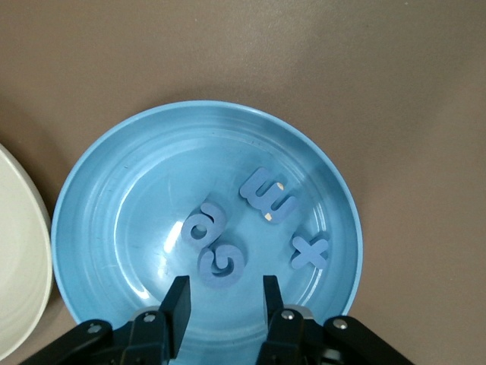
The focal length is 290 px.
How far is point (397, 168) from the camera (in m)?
0.202
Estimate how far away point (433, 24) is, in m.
0.184
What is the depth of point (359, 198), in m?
0.207
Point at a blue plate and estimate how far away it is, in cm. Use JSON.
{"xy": [122, 228], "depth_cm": 20.8}
